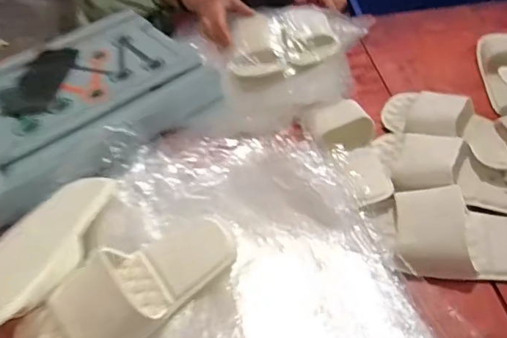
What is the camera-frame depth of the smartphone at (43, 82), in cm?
82.3
